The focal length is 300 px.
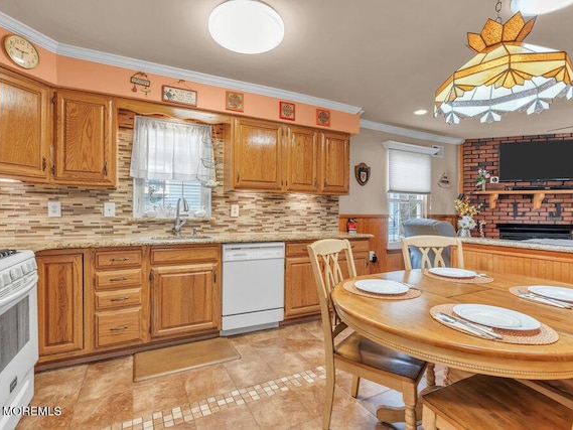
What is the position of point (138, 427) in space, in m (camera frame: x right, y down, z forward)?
(-0.79, 1.13, 1.61)

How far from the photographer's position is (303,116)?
11.0 feet

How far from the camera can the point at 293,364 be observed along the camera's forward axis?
7.49 ft

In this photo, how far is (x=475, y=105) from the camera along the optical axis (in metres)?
1.76

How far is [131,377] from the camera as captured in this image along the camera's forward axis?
2085 mm

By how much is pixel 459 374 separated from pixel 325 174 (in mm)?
2275

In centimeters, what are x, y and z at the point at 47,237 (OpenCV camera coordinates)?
(-197, 18, 249)

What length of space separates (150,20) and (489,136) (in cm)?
540

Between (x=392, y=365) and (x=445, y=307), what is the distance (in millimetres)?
364

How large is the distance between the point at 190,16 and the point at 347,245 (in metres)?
1.80

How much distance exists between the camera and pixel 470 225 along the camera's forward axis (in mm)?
3731

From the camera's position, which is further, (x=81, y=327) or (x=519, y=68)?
(x=81, y=327)

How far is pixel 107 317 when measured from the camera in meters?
2.28

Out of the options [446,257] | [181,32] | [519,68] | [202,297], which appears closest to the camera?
[519,68]

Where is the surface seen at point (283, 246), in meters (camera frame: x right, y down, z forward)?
(-0.03, 0.30, 2.95)

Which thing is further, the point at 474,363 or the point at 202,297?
the point at 202,297

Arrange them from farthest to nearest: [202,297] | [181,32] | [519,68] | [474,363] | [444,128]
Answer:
[444,128], [202,297], [181,32], [519,68], [474,363]

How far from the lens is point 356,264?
3389mm

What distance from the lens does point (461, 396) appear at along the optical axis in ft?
3.64

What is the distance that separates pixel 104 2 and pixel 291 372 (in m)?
2.71

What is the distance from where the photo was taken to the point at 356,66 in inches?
106

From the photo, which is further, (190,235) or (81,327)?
(190,235)

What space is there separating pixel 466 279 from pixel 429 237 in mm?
572
